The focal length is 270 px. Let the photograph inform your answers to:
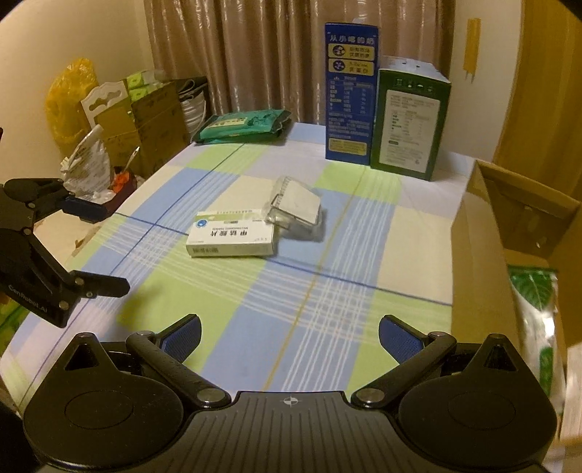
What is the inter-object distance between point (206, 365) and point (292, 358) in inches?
3.56

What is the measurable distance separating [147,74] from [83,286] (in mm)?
1419

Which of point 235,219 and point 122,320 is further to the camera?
point 235,219

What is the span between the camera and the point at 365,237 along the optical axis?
0.38 m

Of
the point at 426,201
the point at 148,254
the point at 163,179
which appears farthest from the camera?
the point at 163,179

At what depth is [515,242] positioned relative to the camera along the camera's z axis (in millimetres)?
322

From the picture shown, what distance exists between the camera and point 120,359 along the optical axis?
73mm

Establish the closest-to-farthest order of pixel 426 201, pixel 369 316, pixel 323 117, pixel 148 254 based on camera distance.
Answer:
pixel 369 316
pixel 148 254
pixel 426 201
pixel 323 117

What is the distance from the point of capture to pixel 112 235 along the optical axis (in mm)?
412

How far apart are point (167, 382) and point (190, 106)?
156.6 centimetres

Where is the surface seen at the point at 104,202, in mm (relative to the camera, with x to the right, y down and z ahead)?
(-735, -196, 883)

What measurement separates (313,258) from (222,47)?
5.029 feet

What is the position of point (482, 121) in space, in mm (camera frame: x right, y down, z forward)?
(569, -384, 587)

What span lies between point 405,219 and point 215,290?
29.9cm

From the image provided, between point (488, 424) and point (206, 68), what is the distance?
1.79 metres

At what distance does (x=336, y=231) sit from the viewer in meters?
0.39

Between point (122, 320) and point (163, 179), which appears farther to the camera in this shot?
point (163, 179)

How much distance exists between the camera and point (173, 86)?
110.2cm

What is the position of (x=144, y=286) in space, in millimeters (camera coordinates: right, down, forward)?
(-201, 48, 335)

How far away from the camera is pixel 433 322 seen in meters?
0.28

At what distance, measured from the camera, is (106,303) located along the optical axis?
314mm

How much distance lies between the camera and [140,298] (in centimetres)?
32.1

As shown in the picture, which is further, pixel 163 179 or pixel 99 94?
pixel 99 94
